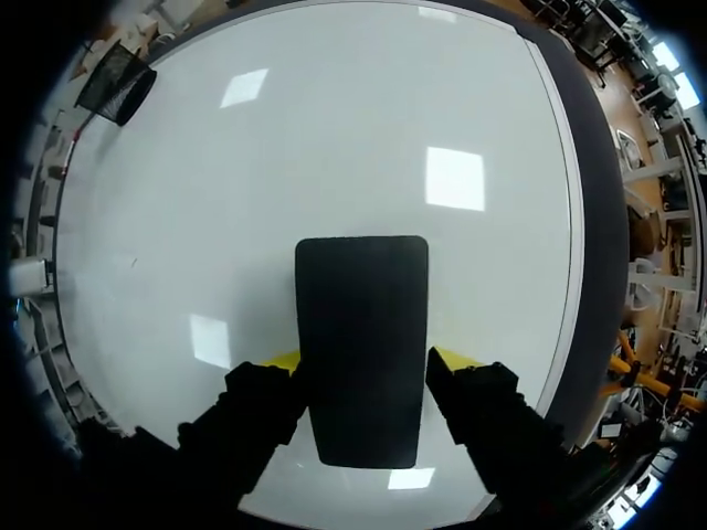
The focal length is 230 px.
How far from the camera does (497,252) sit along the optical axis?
113mm

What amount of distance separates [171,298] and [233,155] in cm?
10.6

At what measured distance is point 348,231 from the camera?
0.375 feet

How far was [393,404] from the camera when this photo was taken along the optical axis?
7.6 centimetres

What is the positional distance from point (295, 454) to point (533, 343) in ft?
0.592

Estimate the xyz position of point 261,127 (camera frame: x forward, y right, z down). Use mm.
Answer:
(113, -64, -84)

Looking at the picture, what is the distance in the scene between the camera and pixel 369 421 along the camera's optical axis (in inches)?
2.99

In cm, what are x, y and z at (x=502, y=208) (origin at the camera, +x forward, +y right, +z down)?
(11.2, 7.6, -3.2)

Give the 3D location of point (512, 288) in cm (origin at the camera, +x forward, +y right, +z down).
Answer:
(11.3, 8.2, 1.3)

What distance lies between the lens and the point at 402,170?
11.2 cm

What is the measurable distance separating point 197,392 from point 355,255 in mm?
167

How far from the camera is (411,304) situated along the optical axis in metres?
0.076

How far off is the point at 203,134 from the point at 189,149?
0.61 inches

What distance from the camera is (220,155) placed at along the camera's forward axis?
11.5cm

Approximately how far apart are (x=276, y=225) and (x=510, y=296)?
0.135m

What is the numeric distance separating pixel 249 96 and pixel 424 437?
0.844 ft

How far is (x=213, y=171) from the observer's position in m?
0.115

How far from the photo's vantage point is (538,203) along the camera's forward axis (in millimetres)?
111

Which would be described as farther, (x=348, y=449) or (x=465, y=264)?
(x=465, y=264)

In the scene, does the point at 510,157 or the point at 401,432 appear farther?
the point at 510,157
